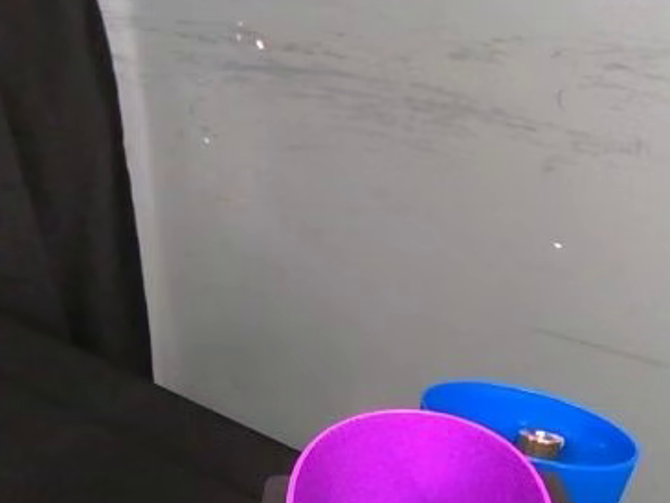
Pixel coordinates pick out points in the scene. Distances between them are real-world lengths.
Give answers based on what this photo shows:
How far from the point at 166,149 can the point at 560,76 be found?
0.473 m

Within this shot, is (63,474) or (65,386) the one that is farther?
(65,386)

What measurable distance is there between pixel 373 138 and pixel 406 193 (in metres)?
0.061

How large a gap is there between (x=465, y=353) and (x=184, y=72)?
1.383 ft

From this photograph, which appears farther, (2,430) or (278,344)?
(278,344)

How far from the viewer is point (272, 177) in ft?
2.548

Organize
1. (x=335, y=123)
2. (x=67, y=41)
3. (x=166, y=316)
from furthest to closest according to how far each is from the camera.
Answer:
(x=166, y=316)
(x=67, y=41)
(x=335, y=123)

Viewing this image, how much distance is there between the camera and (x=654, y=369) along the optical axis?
0.613 metres

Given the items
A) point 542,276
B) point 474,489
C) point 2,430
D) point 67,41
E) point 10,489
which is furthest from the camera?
point 67,41

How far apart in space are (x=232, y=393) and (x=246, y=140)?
1.207ft

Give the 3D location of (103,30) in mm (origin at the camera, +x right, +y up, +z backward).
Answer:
(-245, 235, -778)

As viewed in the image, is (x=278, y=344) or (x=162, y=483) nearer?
(x=162, y=483)

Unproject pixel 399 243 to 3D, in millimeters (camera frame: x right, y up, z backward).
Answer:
(64, 8, -716)

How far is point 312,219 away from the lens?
0.768m

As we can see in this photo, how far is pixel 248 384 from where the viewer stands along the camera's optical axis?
94.4 cm

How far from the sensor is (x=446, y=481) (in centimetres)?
16.7

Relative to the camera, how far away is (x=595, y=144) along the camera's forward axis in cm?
56.8

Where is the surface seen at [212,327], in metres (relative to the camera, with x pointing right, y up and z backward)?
(-0.158, -0.099, -0.937)

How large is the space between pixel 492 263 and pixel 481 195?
0.066 metres

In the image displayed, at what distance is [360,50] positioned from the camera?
65.6 centimetres

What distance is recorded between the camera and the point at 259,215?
0.810 metres

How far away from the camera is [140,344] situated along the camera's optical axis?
946mm

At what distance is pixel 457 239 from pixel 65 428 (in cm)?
37.5
